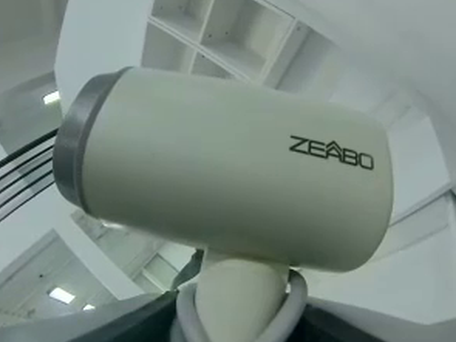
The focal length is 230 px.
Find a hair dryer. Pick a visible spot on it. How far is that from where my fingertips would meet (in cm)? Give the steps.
Where the fingertips would meet: at (212, 285), depth ≈ 10.7 cm
Hair dryer: at (228, 167), depth ≈ 7.6 cm
Forward = object depth − fingertip depth = 7.6 − 10.7 = -3.1 cm
Right of the fingertips ≈ 0.7 cm
Down from the fingertips ≈ -5.6 cm
Total distance = √(forward² + right² + down²) = √((-3.1)² + 0.7² + (-5.6)²) = 6.4 cm
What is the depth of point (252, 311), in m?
0.081
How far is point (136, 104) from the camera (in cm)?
8.0
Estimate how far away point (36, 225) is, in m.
2.114
